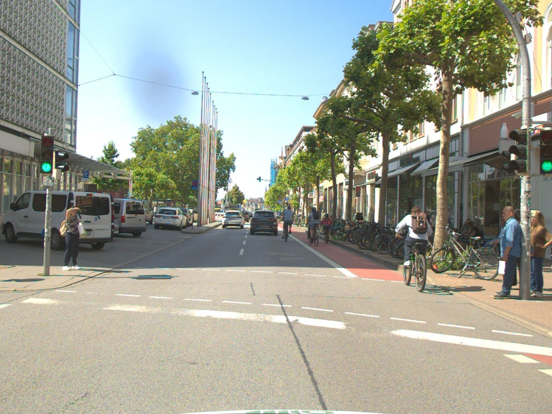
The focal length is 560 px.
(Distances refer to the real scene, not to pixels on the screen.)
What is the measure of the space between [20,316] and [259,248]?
50.4ft

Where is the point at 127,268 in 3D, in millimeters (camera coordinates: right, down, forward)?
(-3966, 1585, 14816)

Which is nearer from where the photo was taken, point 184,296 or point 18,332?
point 18,332

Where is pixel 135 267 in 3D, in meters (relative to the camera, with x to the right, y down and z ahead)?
(-3.87, 1.59, 15.31)

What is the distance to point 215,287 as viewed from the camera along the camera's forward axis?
1112cm

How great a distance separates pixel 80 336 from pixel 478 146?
22.9 m

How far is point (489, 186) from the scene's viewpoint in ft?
89.0

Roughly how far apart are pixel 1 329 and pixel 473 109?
24.2 metres

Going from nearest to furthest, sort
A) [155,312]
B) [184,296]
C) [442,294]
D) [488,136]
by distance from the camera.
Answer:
1. [155,312]
2. [184,296]
3. [442,294]
4. [488,136]

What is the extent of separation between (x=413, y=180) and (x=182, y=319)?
2930cm

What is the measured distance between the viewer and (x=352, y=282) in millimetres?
12589

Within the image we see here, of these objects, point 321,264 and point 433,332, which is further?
point 321,264

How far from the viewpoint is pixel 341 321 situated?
25.4ft

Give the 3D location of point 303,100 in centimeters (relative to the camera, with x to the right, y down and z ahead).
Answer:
(194, -710, 3892)

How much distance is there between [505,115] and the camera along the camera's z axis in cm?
2319

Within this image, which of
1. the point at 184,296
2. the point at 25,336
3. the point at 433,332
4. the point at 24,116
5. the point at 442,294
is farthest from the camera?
the point at 24,116

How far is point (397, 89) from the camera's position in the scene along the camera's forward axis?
1838cm

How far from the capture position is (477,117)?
86.7 ft

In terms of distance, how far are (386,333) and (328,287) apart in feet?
14.7

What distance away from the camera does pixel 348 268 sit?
15.6 meters

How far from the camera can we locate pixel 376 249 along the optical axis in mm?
20908

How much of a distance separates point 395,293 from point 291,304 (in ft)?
8.98
